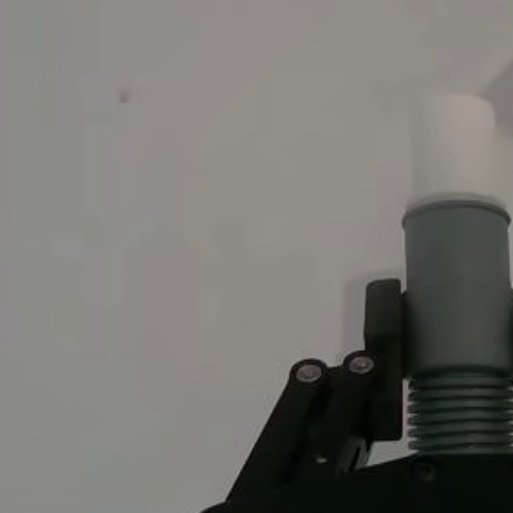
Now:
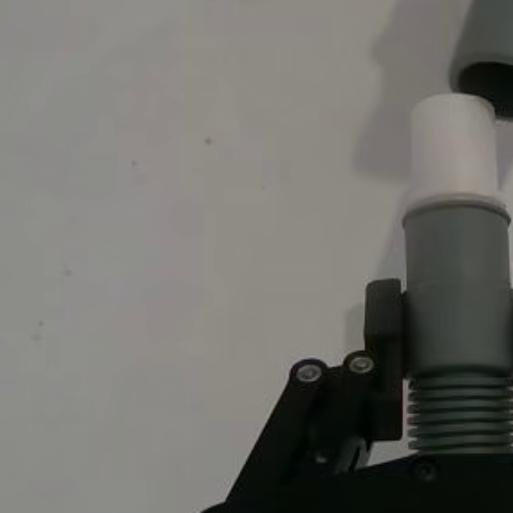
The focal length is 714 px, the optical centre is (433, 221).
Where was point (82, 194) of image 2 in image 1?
[346, 25]
